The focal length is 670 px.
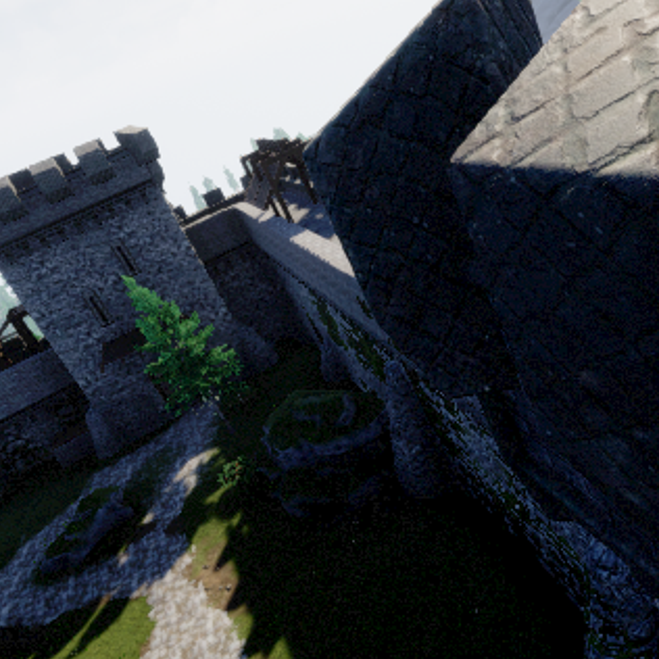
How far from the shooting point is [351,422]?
3026cm

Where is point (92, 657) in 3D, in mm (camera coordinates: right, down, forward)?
(-8831, 12644, 28616)

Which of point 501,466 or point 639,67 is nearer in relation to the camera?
point 639,67

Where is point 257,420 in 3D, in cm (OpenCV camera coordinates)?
(-388, 520, 4066)

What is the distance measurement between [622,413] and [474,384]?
2.34 meters

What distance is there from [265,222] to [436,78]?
34629 millimetres

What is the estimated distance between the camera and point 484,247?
2.14 metres

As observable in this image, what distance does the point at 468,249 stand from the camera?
12.1ft

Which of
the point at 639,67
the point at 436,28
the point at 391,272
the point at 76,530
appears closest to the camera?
the point at 639,67

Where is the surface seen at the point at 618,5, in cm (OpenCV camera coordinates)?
(87, -98, 185)

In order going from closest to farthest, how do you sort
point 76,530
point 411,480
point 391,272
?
point 391,272
point 411,480
point 76,530

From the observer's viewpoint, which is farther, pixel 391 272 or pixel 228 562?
pixel 228 562

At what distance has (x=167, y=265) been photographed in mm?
44327

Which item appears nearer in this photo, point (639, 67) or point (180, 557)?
point (639, 67)

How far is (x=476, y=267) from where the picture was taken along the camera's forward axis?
357cm

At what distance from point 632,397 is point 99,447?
4693 cm

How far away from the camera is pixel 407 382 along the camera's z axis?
26.0m

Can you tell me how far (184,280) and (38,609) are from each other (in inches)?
782

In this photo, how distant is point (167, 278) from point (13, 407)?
42.8 feet

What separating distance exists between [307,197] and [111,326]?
47.6 feet

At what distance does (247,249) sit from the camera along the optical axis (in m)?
48.0

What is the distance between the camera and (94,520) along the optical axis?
1405 inches

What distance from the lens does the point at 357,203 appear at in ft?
12.6
